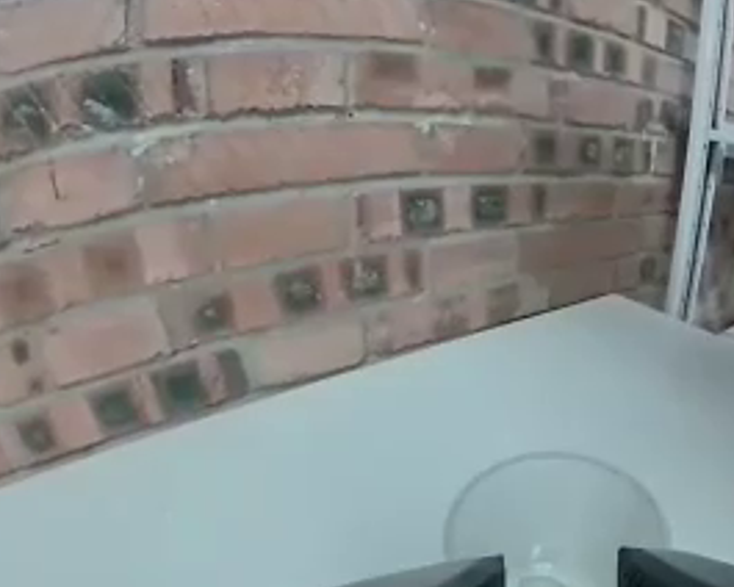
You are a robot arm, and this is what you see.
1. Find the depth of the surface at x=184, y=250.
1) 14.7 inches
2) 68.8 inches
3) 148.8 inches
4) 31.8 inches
1
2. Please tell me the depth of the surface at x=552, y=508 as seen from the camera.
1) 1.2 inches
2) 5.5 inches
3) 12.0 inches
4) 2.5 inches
2
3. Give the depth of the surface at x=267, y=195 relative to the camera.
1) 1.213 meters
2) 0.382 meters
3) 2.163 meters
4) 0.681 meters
2
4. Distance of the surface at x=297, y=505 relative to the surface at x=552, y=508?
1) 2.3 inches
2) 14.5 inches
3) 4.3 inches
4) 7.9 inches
4
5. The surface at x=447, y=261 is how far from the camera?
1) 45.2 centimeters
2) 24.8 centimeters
1
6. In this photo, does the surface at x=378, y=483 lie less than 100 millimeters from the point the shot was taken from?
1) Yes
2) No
2
